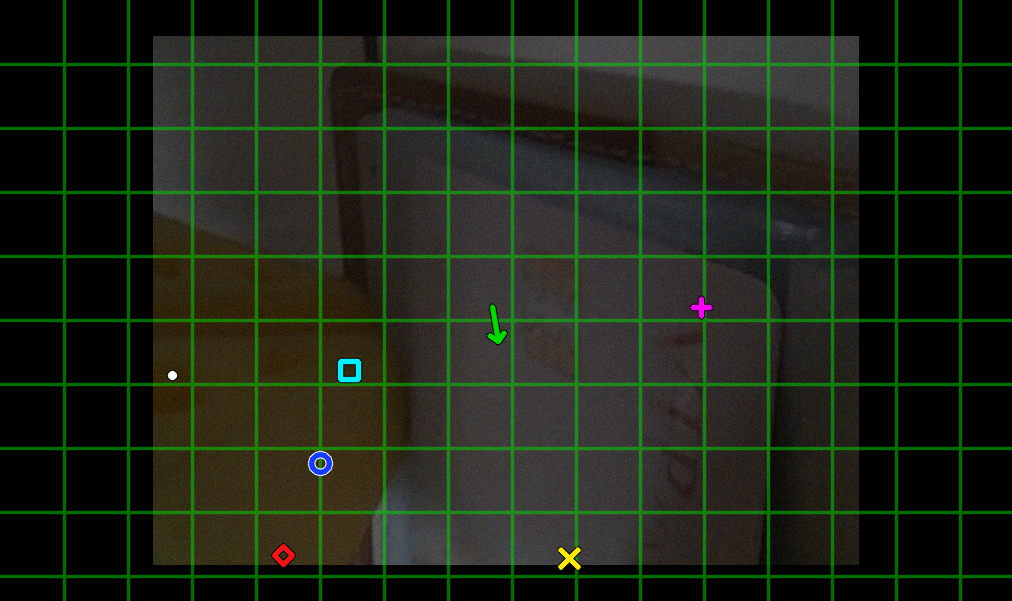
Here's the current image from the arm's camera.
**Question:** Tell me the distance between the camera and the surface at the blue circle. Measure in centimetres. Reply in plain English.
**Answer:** Along the camera's viewing axis, the surface at the blue circle is 11.6 centimeters out.

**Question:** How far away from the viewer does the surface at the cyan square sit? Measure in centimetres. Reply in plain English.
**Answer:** The distance from the camera to the surface at the cyan square comes out to 11.9 centimeters.

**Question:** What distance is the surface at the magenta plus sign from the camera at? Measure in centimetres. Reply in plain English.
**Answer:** The surface at the magenta plus sign lies at roughly 8.3 centimeters from the camera.

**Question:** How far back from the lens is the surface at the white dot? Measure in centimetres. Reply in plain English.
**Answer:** Relative to the camera, the surface at the white dot sits at a depth of 11.5 centimeters.

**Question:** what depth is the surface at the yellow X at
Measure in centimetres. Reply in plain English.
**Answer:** The surface at the yellow X sits 10.4 centimeters from the camera.

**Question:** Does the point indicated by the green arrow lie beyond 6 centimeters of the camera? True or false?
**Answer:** true

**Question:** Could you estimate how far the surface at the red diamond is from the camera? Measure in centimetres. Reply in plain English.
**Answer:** The depth of the surface at the red diamond is 11.3 centimeters.

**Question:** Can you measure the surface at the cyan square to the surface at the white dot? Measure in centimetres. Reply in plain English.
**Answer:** The vector from the surface at the cyan square to the surface at the white dot has a length of 1.8 centimeters.

